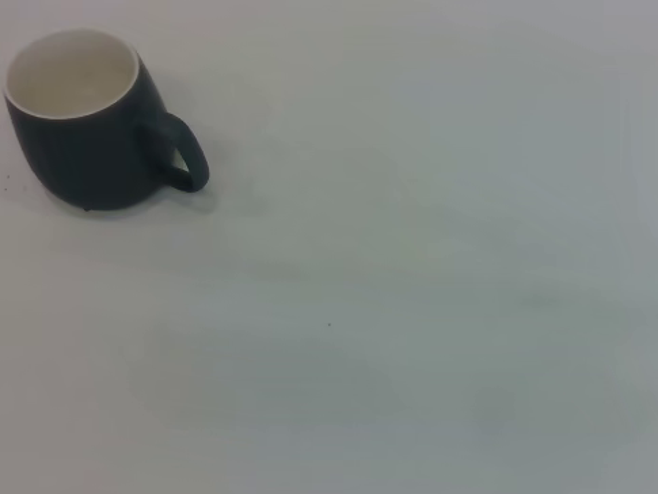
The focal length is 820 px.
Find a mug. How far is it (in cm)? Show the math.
Pixel: (99, 137)
Opposite edges: (35, 171), (156, 88)
Apparent size = √((156 − 35)² + (171 − 88)²) = 147 px
True size ≈ 9.5 cm
Distance from the camera = focal length × true size / apparent size = 820 × 9.5 / 147 = 53.0 cm
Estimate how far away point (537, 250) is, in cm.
56.5
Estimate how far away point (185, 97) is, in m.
0.619
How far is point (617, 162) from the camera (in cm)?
60.5
